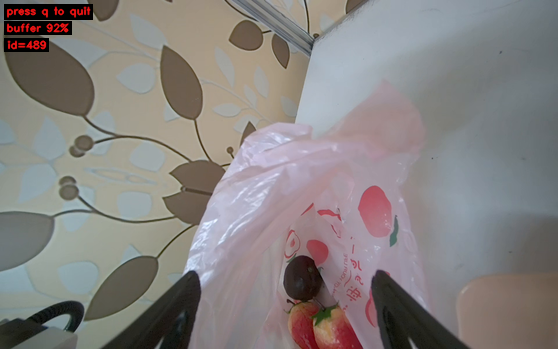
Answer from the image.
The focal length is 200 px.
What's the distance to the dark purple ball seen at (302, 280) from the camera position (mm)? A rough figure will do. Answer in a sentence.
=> The dark purple ball seen at (302, 280) appears at a camera distance of 301 millimeters.
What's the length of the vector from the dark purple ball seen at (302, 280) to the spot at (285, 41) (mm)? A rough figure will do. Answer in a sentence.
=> A string stretched from the dark purple ball seen at (302, 280) to the spot at (285, 41) would measure 589 millimeters.
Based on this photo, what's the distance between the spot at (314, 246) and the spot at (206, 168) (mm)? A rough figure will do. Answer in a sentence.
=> Going straight from the spot at (314, 246) to the spot at (206, 168) covers 320 millimeters.
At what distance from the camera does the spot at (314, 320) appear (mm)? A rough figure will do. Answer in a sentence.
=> From where the picture was taken, the spot at (314, 320) is about 262 millimeters away.
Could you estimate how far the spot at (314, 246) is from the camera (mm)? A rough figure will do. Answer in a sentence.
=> Judging by eye, the spot at (314, 246) is 344 millimeters from the camera.
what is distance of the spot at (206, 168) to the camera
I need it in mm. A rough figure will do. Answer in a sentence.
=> Judging by eye, the spot at (206, 168) is 494 millimeters from the camera.
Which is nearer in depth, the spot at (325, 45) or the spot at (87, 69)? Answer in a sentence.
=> Comparing the spot at (325, 45) and the spot at (87, 69), the smaller distance from the camera belongs to the spot at (87, 69).
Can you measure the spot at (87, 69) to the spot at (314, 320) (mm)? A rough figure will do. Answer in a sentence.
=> Between the spot at (87, 69) and the spot at (314, 320), the distance is 567 millimeters.
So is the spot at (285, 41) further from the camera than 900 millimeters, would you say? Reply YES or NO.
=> NO.
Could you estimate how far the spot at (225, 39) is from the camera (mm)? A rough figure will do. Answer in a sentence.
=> The spot at (225, 39) appears at a camera distance of 496 millimeters.
